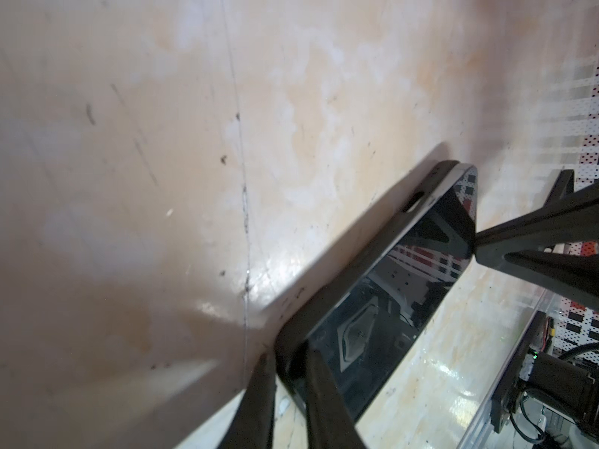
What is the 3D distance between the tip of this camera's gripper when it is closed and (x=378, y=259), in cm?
5.6

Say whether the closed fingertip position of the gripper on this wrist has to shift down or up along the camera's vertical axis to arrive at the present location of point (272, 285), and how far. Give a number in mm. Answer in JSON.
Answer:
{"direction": "up", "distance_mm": 29}

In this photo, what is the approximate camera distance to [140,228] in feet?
0.21

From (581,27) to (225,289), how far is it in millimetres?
481

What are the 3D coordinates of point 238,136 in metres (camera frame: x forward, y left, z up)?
(0.076, 0.019, 0.025)

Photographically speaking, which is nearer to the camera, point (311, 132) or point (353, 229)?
point (311, 132)

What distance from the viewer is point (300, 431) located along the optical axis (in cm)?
12.0

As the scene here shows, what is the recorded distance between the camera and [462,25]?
0.14 metres

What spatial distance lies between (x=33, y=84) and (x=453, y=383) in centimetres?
32.3

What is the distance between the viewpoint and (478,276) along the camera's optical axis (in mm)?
234

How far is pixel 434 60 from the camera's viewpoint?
13.1 cm

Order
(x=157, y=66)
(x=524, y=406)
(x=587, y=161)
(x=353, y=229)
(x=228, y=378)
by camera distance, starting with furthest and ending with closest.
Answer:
(x=587, y=161) > (x=524, y=406) > (x=353, y=229) > (x=228, y=378) > (x=157, y=66)

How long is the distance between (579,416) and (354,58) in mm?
481

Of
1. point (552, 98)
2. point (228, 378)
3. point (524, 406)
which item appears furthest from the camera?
point (524, 406)

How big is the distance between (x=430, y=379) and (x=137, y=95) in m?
0.25

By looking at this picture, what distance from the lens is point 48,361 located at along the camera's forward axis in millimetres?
58

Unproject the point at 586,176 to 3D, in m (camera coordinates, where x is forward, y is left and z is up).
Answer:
(0.497, -0.542, 0.086)

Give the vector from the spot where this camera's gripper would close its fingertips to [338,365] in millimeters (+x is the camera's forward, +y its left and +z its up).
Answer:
(13, -21, -6)

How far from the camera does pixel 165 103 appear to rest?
6.3 centimetres

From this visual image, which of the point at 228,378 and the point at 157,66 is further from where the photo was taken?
the point at 228,378

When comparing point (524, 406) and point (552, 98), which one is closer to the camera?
point (552, 98)

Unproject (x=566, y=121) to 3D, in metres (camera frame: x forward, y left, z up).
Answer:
(0.343, -0.351, 0.127)

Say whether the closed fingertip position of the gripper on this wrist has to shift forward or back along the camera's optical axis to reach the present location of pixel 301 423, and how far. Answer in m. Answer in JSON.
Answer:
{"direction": "forward", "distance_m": 0.025}

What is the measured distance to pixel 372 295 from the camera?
114mm

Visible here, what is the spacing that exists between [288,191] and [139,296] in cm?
5.5

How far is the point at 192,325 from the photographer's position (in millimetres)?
79

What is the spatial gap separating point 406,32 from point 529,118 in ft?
0.69
